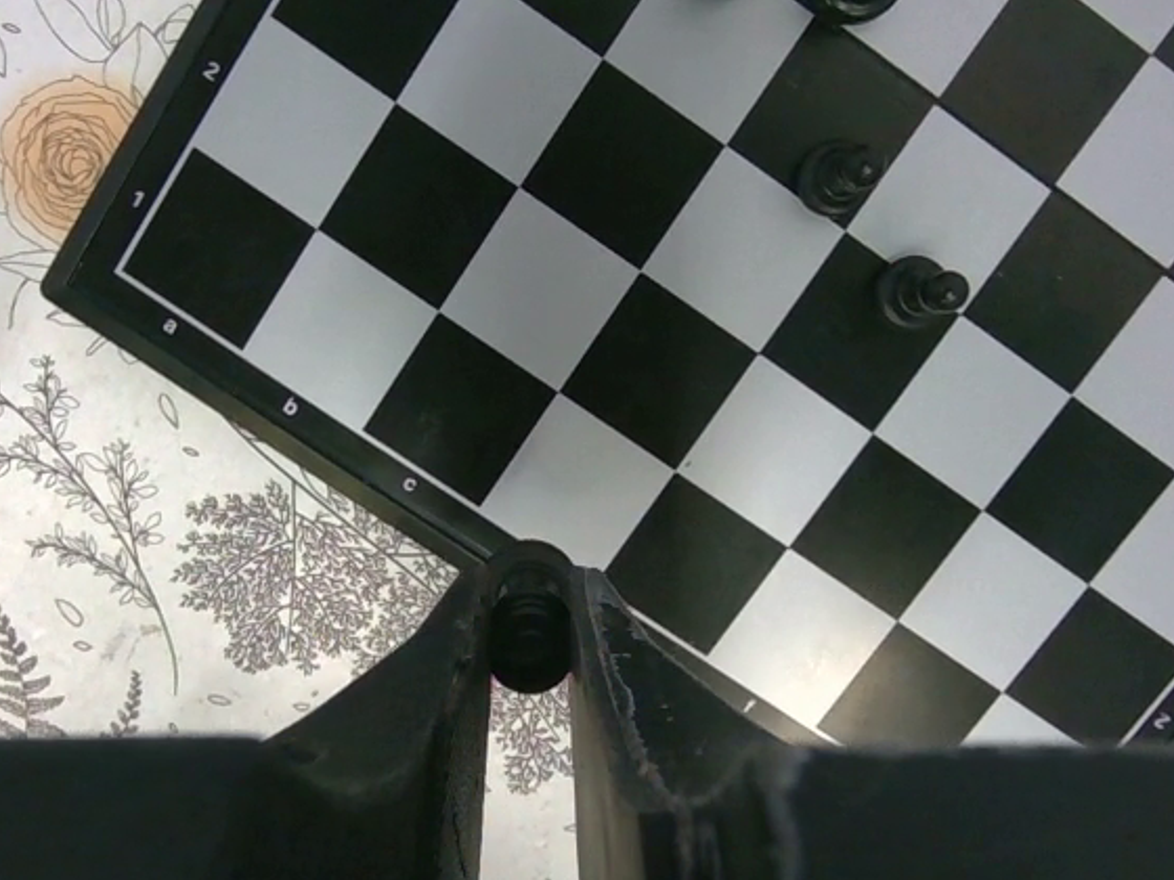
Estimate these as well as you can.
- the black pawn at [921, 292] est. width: 1.6 centimeters
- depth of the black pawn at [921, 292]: 18.4 centimeters
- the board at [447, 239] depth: 19.7 centimeters
